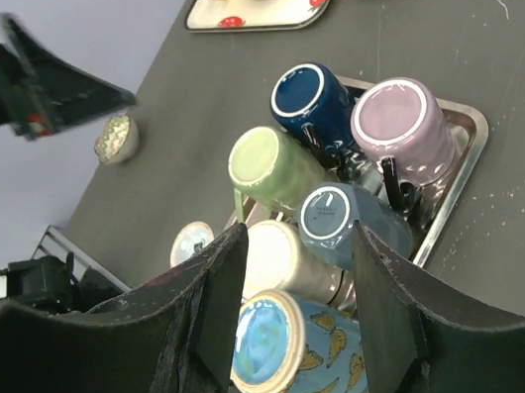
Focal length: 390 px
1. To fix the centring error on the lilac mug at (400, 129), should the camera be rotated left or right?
Right.
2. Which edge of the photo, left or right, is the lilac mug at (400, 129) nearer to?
Right.
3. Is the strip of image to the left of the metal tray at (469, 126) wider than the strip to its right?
Yes.
